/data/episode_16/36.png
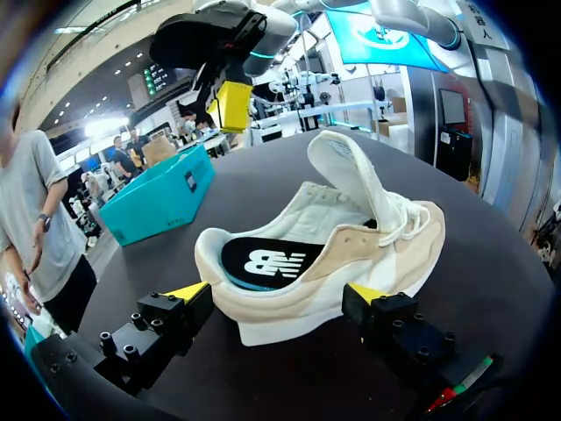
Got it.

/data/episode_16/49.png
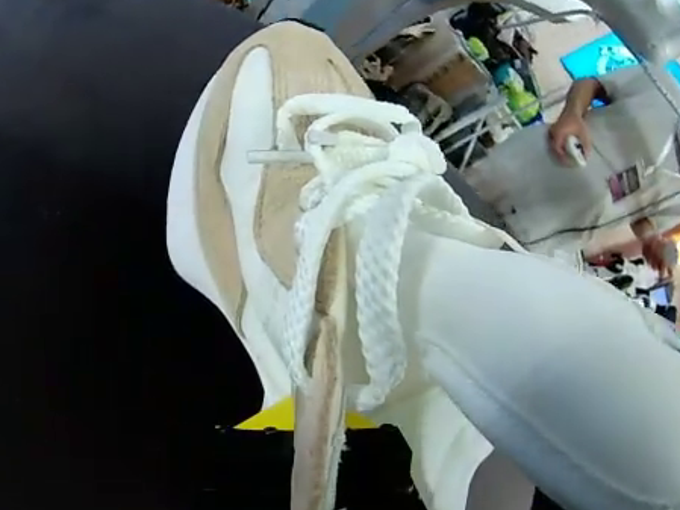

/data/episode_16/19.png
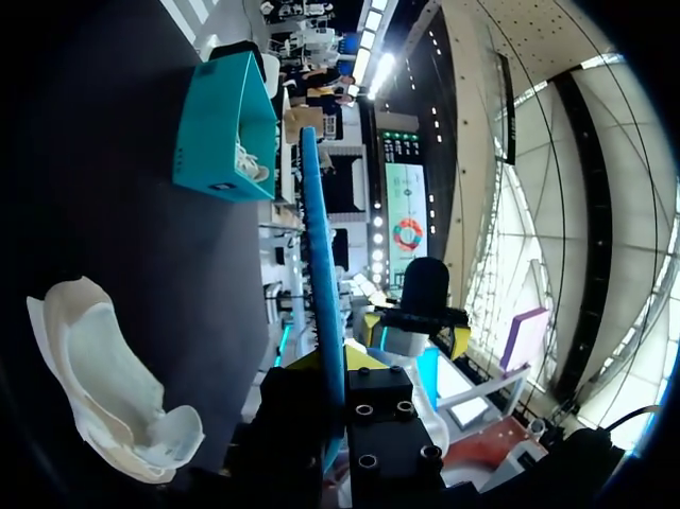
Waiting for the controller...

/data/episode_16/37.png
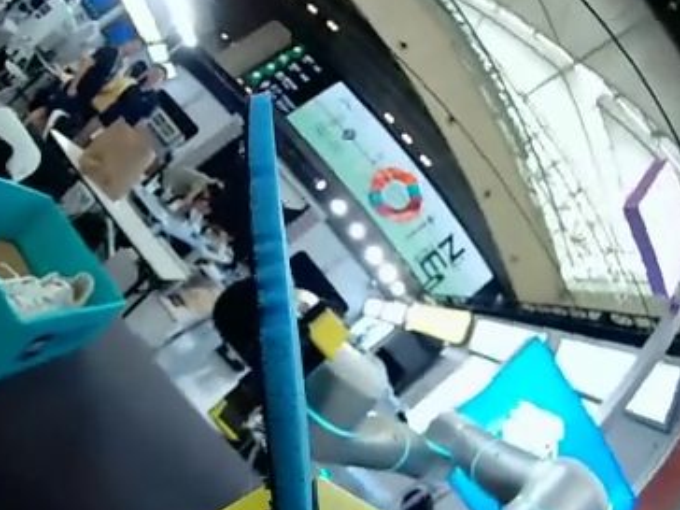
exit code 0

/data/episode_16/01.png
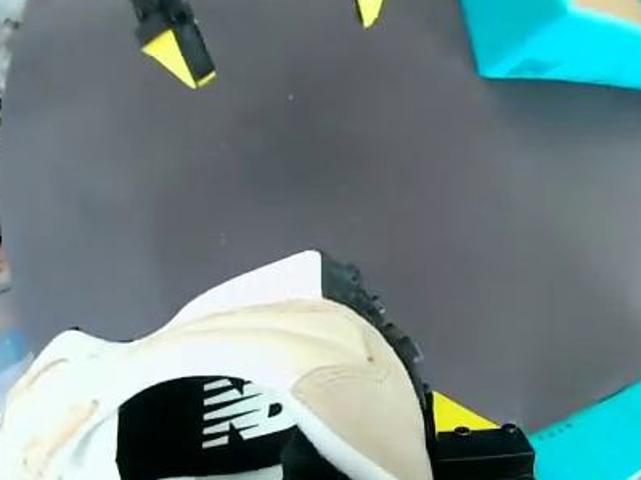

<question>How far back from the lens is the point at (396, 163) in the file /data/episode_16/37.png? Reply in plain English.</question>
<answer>Approximately 6.85 m.</answer>
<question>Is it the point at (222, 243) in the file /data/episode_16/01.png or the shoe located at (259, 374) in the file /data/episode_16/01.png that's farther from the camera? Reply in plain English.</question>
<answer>My answer is the point at (222, 243) in the file /data/episode_16/01.png.</answer>
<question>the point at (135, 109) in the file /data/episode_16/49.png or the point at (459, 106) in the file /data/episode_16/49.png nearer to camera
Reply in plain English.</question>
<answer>The point at (135, 109) in the file /data/episode_16/49.png is nearer the lens.</answer>
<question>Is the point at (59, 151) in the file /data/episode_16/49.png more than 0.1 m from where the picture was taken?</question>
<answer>Yes</answer>
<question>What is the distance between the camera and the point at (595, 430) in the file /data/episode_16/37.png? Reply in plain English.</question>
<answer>That's 1.29 m.</answer>
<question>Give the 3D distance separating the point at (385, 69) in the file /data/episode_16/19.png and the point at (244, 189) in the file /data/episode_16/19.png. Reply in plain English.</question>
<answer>About 7.59 m, straight-line.</answer>
